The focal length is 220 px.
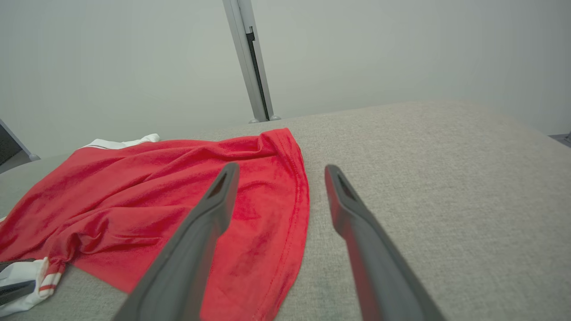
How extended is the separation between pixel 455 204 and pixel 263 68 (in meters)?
0.550

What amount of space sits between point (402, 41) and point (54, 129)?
1.168m

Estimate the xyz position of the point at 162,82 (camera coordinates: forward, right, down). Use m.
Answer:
(0.634, -0.358, -0.226)

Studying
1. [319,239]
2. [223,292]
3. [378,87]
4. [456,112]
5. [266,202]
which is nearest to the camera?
[223,292]

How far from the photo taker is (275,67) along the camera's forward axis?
600mm

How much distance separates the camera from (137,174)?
0.259 metres

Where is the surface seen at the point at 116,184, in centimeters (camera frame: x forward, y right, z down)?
(24.9, -19.5, 3.0)

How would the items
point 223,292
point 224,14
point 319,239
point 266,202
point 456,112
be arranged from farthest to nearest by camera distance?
1. point 224,14
2. point 456,112
3. point 266,202
4. point 319,239
5. point 223,292

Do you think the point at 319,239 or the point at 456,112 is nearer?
the point at 319,239

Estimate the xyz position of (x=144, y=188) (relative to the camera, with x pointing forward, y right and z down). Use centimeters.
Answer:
(23.1, -15.0, 3.2)

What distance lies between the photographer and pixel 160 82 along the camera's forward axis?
635 mm

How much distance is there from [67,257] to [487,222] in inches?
14.04

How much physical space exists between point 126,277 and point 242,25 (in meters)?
0.575

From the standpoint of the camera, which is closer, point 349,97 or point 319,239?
point 319,239

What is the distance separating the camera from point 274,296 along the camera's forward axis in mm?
141

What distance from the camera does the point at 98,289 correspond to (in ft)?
0.563

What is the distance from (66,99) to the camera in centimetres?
68.1

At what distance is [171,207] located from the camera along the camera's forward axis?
0.207 m

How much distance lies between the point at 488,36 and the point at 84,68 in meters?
1.107

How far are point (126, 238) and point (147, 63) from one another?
1.946 ft

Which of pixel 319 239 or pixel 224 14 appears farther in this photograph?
pixel 224 14

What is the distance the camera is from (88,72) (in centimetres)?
62.6

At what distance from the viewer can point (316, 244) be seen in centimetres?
17.5
